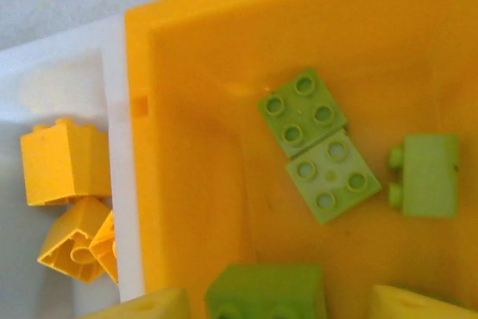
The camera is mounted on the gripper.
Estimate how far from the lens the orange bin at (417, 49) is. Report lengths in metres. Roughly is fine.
0.14 m

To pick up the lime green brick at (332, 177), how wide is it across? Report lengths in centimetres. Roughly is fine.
3 cm

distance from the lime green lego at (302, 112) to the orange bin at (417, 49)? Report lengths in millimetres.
54 mm

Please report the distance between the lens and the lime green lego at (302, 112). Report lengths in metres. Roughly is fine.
0.15 m

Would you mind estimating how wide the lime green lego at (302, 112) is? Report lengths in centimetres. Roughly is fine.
3 cm

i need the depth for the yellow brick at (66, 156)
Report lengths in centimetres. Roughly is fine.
17 cm

